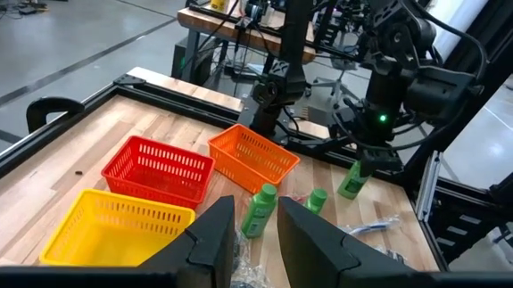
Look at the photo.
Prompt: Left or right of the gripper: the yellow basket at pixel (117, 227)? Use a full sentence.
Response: Relative to the end effector, the yellow basket at pixel (117, 227) falls on the left.

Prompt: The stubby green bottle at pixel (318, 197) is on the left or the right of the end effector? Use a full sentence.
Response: To bring the tool in line with the stubby green bottle at pixel (318, 197), nudge it right.

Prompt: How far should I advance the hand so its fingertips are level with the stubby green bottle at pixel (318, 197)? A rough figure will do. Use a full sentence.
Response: The fingertips would draw level with the stubby green bottle at pixel (318, 197) after a forward move of 29 cm.

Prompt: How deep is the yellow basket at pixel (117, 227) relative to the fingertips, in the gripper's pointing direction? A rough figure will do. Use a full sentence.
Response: The yellow basket at pixel (117, 227) lies ahead of the gripper tips, along the gripper axis, by 25 cm.

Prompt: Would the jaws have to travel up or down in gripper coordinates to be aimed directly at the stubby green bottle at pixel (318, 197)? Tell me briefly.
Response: You'd move down.

